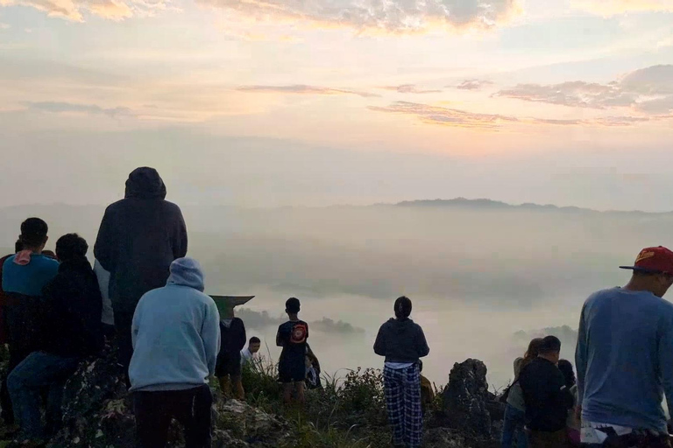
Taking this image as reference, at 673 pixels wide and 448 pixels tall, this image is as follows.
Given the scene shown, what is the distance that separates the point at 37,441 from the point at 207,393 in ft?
6.75

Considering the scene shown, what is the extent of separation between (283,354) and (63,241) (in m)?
4.57

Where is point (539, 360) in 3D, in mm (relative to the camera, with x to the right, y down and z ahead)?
(1786, 1200, 6348)

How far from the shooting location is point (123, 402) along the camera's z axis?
547 cm

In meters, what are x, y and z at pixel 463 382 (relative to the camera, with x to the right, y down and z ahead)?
(1.67, 2.10, 9.52)

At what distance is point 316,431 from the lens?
6324 mm

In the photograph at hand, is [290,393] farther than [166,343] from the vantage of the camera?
Yes

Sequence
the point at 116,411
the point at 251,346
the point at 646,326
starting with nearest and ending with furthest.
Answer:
1. the point at 646,326
2. the point at 116,411
3. the point at 251,346

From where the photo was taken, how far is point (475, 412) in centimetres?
952

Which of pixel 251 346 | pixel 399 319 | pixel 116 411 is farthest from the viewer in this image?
pixel 251 346

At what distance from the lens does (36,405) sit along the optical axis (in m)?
5.70

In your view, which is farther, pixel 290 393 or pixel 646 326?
pixel 290 393

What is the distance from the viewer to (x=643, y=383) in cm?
388

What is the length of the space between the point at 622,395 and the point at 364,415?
6038 mm

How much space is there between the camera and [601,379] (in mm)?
4008

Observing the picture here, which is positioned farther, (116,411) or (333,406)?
(333,406)

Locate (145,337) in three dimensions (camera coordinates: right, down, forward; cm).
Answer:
(-114, 68, 429)

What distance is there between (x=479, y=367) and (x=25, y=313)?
6044 mm

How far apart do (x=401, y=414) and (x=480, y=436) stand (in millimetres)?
1588

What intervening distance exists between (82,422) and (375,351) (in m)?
3.80

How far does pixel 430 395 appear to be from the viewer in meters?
10.0

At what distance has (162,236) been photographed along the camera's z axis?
5.04 metres

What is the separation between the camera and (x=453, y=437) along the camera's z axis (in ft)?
30.8
